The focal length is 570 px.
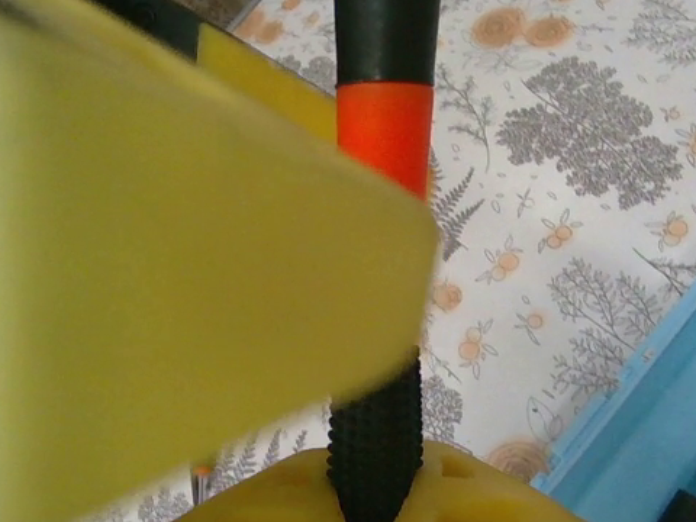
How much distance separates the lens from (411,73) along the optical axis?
0.074 m

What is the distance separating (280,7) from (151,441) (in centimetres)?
60.7

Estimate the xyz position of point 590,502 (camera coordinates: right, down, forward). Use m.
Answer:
(0.121, 0.120, 0.276)

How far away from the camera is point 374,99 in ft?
0.242

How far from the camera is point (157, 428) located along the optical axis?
0.038 meters

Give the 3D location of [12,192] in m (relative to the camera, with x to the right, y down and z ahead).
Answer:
(-0.018, -0.004, 0.030)

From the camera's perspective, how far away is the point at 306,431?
0.370m

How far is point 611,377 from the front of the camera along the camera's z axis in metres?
0.298

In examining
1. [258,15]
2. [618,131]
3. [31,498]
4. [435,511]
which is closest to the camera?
[31,498]

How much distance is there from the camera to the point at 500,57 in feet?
1.383

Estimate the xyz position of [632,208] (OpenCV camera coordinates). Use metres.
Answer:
(0.168, -0.031, 0.329)

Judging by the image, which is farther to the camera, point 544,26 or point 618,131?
point 544,26

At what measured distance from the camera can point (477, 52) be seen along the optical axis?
433 millimetres

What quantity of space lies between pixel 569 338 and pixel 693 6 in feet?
0.784

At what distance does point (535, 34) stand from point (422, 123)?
393 millimetres

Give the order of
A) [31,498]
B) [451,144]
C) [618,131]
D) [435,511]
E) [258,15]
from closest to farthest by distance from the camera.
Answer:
[31,498]
[435,511]
[618,131]
[451,144]
[258,15]

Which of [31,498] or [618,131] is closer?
[31,498]

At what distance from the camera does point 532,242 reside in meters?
0.350

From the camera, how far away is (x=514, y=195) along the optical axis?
369mm

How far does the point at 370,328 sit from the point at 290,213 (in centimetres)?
1.3

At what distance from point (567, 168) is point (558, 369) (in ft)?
0.427

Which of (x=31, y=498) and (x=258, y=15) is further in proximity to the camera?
(x=258, y=15)
